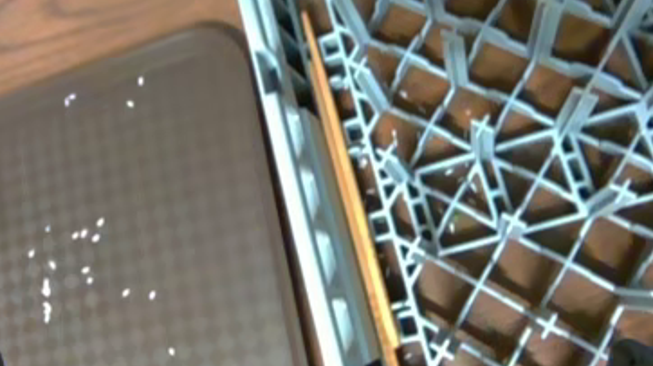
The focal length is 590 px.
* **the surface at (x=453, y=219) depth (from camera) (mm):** 387
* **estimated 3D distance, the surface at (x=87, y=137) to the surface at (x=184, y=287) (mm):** 155
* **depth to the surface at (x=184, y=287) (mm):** 435
